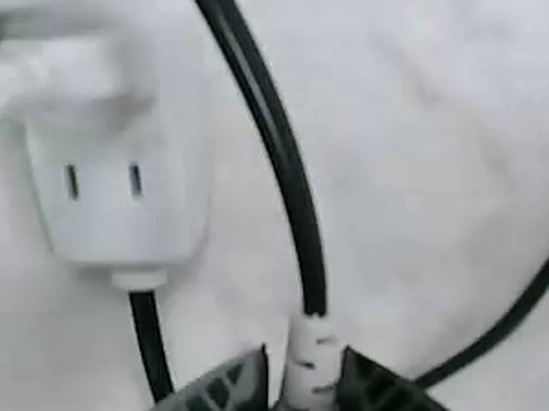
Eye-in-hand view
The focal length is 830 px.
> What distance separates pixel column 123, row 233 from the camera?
158 mm
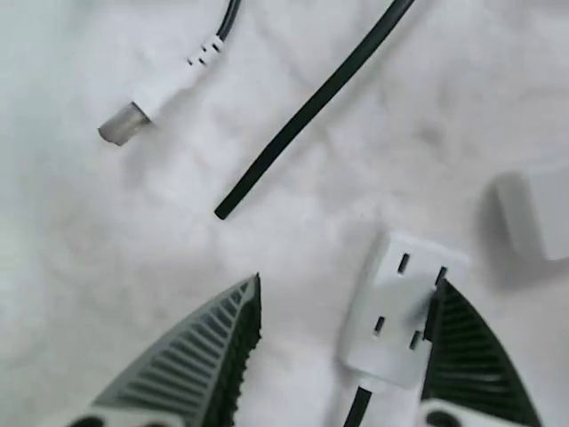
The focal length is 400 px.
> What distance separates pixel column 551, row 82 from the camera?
122 mm
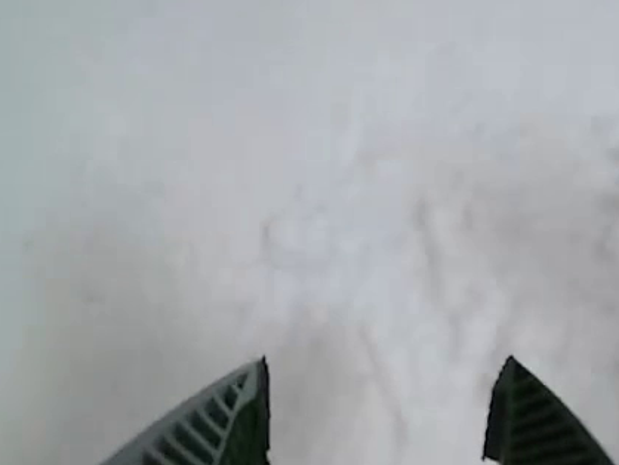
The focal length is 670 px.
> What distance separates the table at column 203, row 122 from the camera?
227 mm
